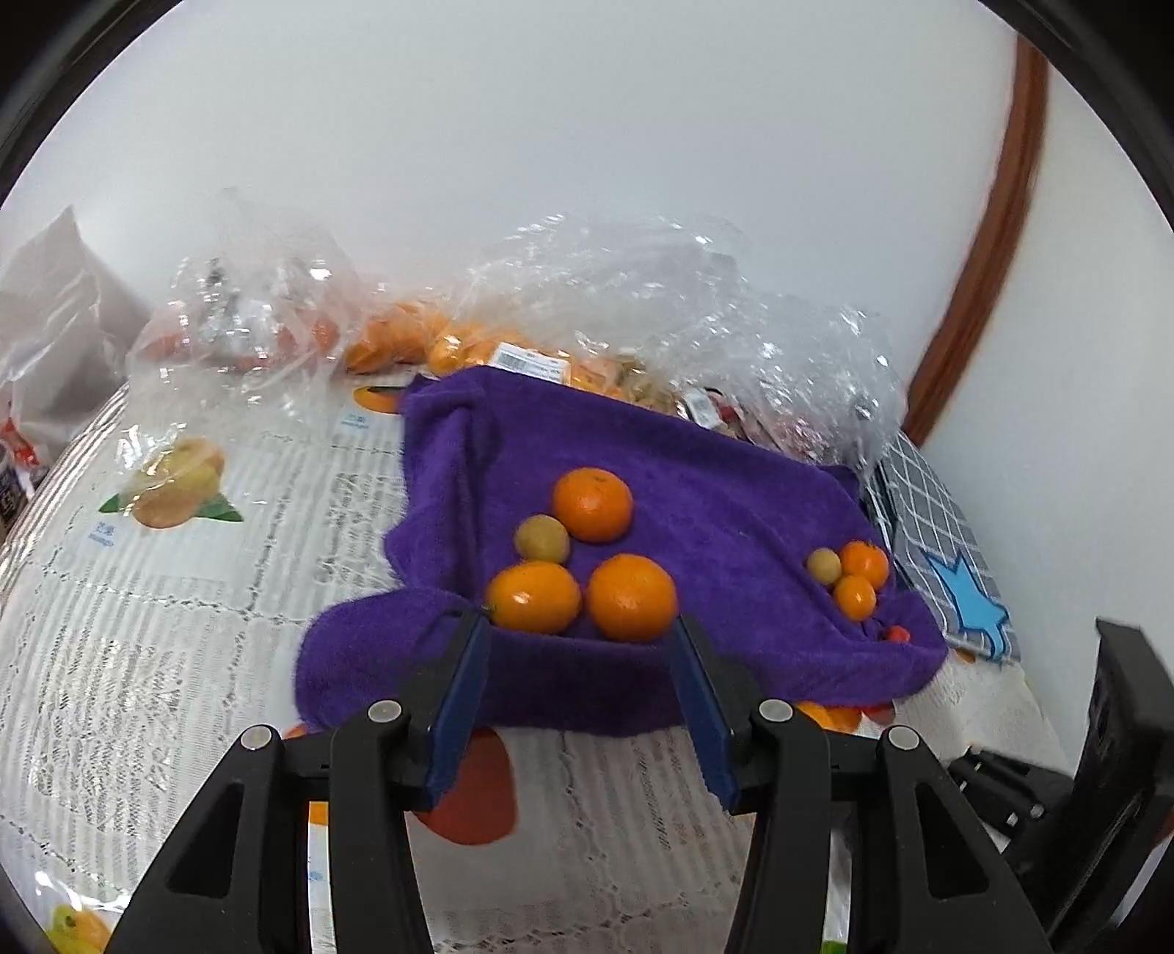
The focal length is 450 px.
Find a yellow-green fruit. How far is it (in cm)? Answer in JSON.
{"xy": [540, 538], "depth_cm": 20.2}
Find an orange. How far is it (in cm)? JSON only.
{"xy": [593, 501], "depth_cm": 22.4}
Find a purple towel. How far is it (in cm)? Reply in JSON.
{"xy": [727, 514], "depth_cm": 31.0}
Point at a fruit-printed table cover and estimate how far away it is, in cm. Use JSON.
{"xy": [556, 856], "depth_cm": 11.6}
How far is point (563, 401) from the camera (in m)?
0.300
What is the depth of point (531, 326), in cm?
35.1
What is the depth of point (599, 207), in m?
0.364
